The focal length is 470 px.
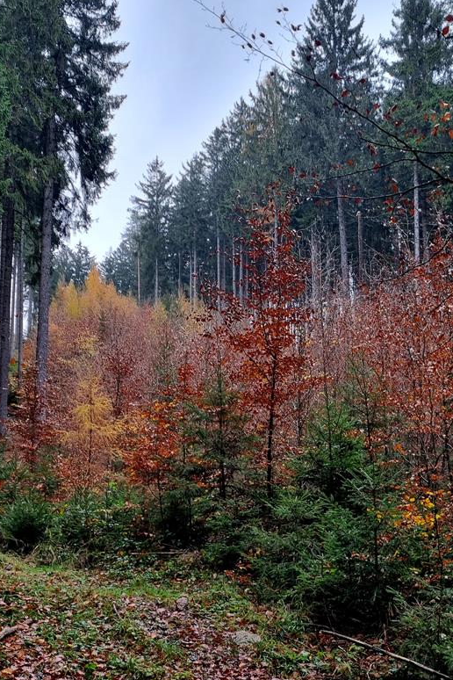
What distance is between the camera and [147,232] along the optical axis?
142ft

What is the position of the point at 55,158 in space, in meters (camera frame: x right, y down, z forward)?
(-5.83, -6.19, 16.30)

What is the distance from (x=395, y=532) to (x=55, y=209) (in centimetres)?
1685

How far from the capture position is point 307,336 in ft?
37.0

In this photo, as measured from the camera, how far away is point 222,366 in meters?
9.74

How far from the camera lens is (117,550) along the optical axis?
30.5ft

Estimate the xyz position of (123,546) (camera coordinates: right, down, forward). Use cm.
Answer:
(-206, 411, 938)

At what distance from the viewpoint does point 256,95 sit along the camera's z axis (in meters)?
28.8

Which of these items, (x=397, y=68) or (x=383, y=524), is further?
(x=397, y=68)

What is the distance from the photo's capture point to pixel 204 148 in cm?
4412

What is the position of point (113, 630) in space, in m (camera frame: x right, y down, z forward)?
(-1.36, 3.50, 5.65)

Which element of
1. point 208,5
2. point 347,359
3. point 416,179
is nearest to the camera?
point 208,5

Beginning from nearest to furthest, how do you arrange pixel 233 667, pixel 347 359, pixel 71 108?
pixel 233 667
pixel 347 359
pixel 71 108

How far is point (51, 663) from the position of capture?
4.67m

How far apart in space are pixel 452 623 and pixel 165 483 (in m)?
5.75

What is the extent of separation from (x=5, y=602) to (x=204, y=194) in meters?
39.2

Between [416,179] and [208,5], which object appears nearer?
[208,5]

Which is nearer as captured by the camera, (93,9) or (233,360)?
(233,360)

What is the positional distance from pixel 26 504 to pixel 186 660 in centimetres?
542

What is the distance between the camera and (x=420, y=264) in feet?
9.18

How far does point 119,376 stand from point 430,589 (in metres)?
14.3

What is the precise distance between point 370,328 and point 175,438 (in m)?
5.89

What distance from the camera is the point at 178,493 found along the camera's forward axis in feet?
29.6
